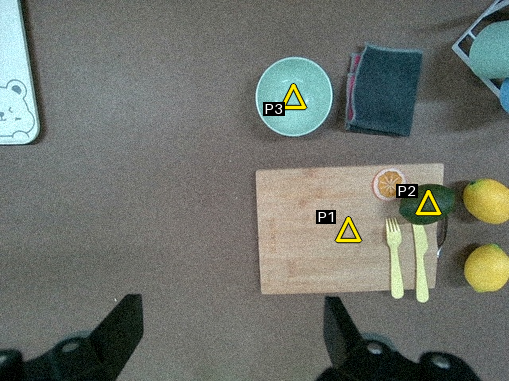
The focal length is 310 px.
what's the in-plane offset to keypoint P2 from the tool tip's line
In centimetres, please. Right 28.7 cm, then up 0.5 cm
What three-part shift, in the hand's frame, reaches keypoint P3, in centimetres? Right 7.7 cm, then up 17.8 cm, then forward 37.6 cm
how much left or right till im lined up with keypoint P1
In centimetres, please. Right 18.2 cm
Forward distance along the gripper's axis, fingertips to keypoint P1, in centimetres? 38.9 cm
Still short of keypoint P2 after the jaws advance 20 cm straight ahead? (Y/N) Y
